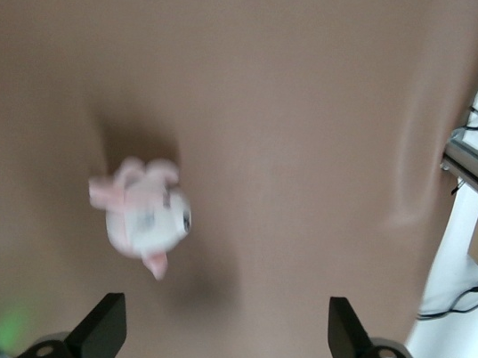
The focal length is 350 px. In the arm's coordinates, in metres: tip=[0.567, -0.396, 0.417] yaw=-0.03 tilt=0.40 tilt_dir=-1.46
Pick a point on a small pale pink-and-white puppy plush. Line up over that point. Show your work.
Small pale pink-and-white puppy plush: at (149, 212)
Spot straight below the gripper: (224, 105)
Gap right in the picture ≈ -0.121 m
Gap up in the picture ≈ -0.138 m
Picture right, in the arm's axes = (cos(yaw), sin(yaw)) = (cos(-0.03), sin(-0.03)) = (1.000, -0.030)
Picture up, in the arm's axes = (-sin(yaw), cos(yaw)) = (0.030, 1.000)
Move = gap right × picture right + gap up × picture up = -0.121 × (1.000, -0.030) + (-0.138) × (0.030, 1.000) = (-0.125, -0.134) m
Goal = tip + move = (0.567, -0.396) + (-0.125, -0.134) = (0.442, -0.530) m
Distance to move = √((-0.125)² + (-0.134)²) = 0.183 m
Lined up to begin with (within 0.02 m)? 0.183 ≥ 0.02, so no
